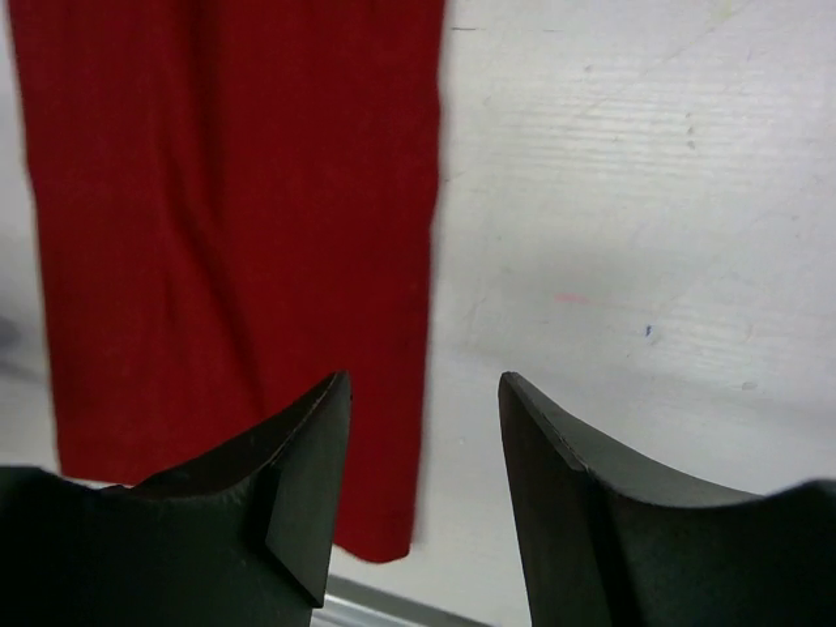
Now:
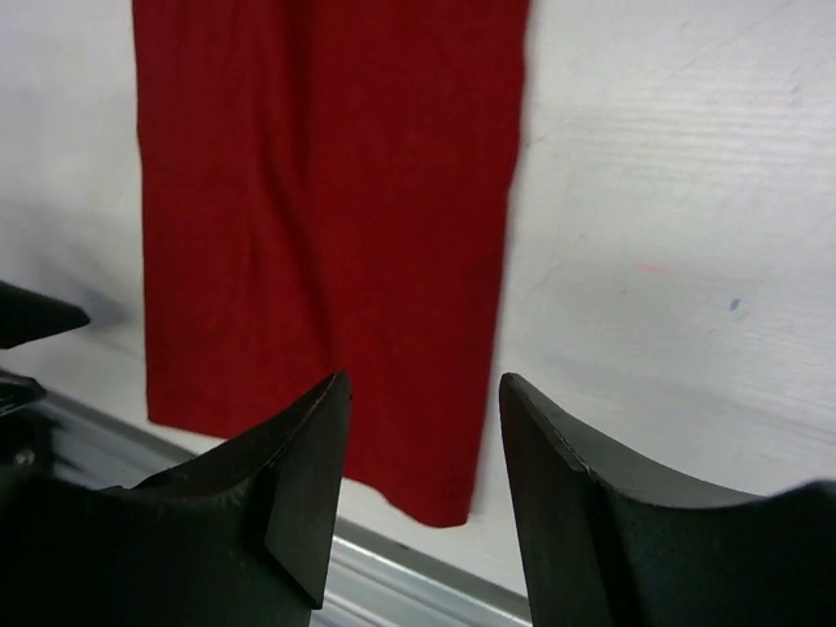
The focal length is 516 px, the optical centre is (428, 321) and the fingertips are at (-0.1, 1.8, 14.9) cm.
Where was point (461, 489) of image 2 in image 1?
[401, 521]
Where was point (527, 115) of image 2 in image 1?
[444, 152]
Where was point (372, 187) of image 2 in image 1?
[293, 224]
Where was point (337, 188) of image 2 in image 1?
[256, 226]
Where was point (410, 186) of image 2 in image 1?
[332, 223]
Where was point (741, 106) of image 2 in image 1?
[644, 145]
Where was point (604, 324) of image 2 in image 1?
[530, 353]
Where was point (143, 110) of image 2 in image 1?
[34, 141]
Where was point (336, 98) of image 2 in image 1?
[249, 134]
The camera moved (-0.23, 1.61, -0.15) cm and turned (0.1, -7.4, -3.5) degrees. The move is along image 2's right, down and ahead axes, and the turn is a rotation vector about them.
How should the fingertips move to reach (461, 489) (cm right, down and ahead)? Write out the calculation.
Same point in image 1: (401, 521)
Lens distortion: small
Corrected for the turn = (401, 521) rotated by (-0.1, 7.4, 3.5) degrees = (455, 522)
Shift in y = 522 - 489 = 33 px
Pixels from centre = 522 - 321 = 201 px
Depth = (focal length · move down - pixels from centre · move ahead) / shift = (516 · 1.61 - 201 · (-0.15)) / 33 = (830.76 - (-30.15)) / 33 = 860.91 / 33 = 26.1 cm
Right of the camera = (x - centre x) · depth / focal length = (461 - 428) · 26.1 / 516 = 1.7 cm
Down from the camera = (y - centre y) · depth / focal length = (489 - 321) · 26.1 / 516 = 8.5 cm
From the fingertips = (right, down, depth) - fingertips = (1.7, 8.5, 26.1) - (-0.1, 1.8, 14.9) = (1.8, 6.7, 11.2) cm
If I closed now, would that point be between the fingertips? no
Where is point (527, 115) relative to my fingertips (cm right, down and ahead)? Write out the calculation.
Same point in image 1: (444, 152)
Lens distortion: small
Corrected for the turn = (444, 152) rotated by (-0.1, 7.4, 3.5) degrees = (522, 154)
Shift in y = 154 - 115 = 39 px
Pixels from centre = 154 - 321 = -167 px
Depth = (focal length · move down - pixels from centre · move ahead) / shift = (516 · 1.61 - (-167) · (-0.15)) / 39 = (830.76 - 25.05) / 39 = 805.71 / 39 = 20.7 cm
Right of the camera = (x - centre x) · depth / focal length = (527 - 428) · 20.7 / 516 = 4.0 cm
Down from the camera = (y - centre y) · depth / focal length = (115 - 321) · 20.7 / 516 = -8.3 cm
From the fingertips = (right, down, depth) - fingertips = (4.0, -8.3, 20.7) - (-0.1, 1.8, 14.9) = (4.1, -10.1, 5.8) cm
If I closed now, would that point be between the fingertips? no
